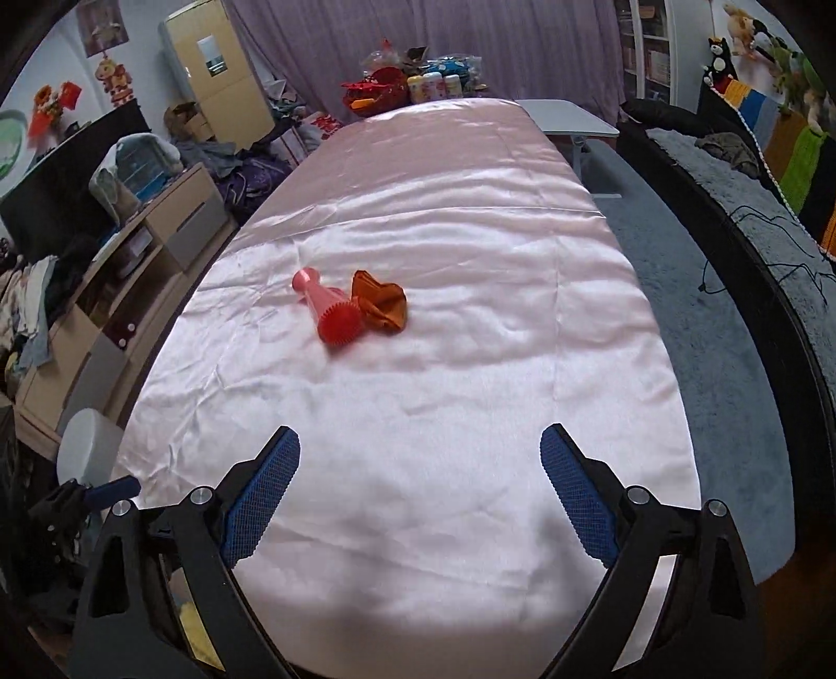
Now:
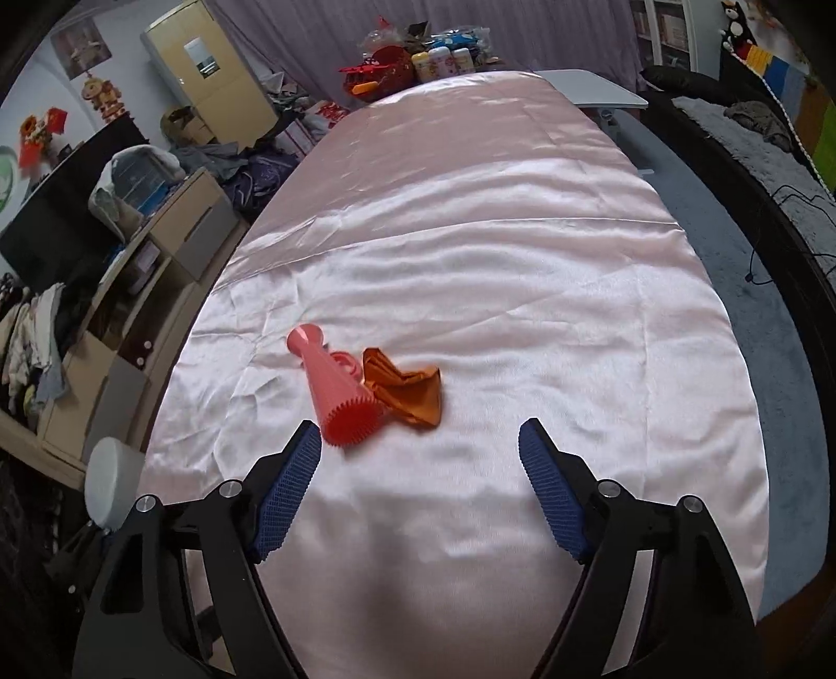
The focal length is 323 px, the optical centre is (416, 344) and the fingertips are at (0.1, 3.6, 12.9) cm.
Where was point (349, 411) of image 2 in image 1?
[338, 312]
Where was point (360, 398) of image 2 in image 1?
[348, 303]
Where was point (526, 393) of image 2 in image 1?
[467, 309]
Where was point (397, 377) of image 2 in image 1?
[377, 286]
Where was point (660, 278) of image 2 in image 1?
[576, 244]
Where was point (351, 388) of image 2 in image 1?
[341, 300]
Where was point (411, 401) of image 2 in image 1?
[384, 310]
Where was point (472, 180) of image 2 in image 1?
[443, 181]
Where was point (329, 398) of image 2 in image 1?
[324, 305]
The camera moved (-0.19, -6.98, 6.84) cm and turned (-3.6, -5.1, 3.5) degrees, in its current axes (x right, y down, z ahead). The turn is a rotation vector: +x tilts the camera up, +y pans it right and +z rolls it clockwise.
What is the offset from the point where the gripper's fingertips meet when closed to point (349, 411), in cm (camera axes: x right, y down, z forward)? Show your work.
Same point in image 1: (338, 312)
Lens distortion: small
With the camera's turn undone = (338, 312) rotated by (3.6, 5.1, -3.5) degrees = (365, 296)
Parallax in y = 296 − 411 = -115 px
Pixels from centre = 296 − 344 = -48 px
Depth = (focal length × move down − pixels from centre × move ahead) / parallax = (323 × (-6.98) − (-48) × 6.84) / (-115) = (-2254.54 − (-328.32)) / (-115) = -1926.22 / (-115) = 16.7 cm
Right of the camera ≈ -3.6 cm
Down from the camera ≈ 3.6 cm
Offset = (right, down, depth) − fingertips = (-3.6, 3.6, 16.7) − (0.1, 3.6, 12.9) = (-3.7, 0.0, 3.8) cm
If I closed now, would that point be between the fingertips? no
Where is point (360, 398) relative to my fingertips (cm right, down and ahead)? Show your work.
Same point in image 1: (348, 303)
Lens distortion: small
With the camera's turn undone = (348, 303) rotated by (3.6, 5.1, -3.5) degrees = (374, 286)
Parallax in y = 286 − 398 = -112 px
Pixels from centre = 286 − 344 = -58 px
Depth = (focal length × move down − pixels from centre × move ahead) / parallax = (323 × (-6.98) − (-58) × 6.84) / (-112) = (-2254.54 − (-396.72)) / (-112) = -1857.82 / (-112) = 16.6 cm
Right of the camera ≈ -3.0 cm
Down from the camera ≈ 2.9 cm
Offset = (right, down, depth) − fingertips = (-3.0, 2.9, 16.6) − (0.1, 3.6, 12.9) = (-3.1, -0.7, 3.7) cm
If I closed now, would that point be between the fingertips? no
